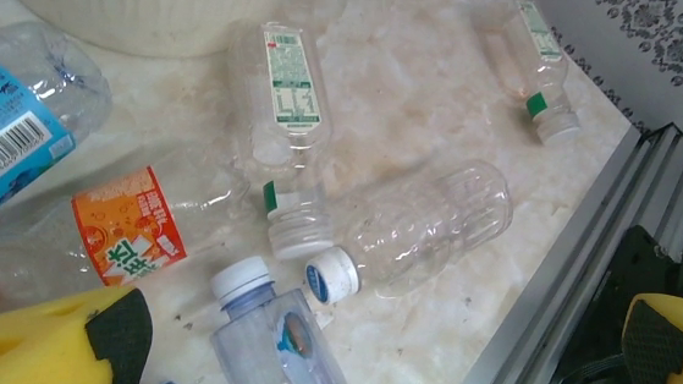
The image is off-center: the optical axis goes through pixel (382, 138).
From the gripper's fingertips, what is the position of the bottle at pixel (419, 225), in centimeters? Axes: x right, y down, z forward.

[2.5, 2.7, 24.6]

Position of the green-and-white label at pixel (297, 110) w.r.t. the fingertips, camera axes x right, y down, z forward, in centimeters.

[-5.6, -5.2, 22.0]

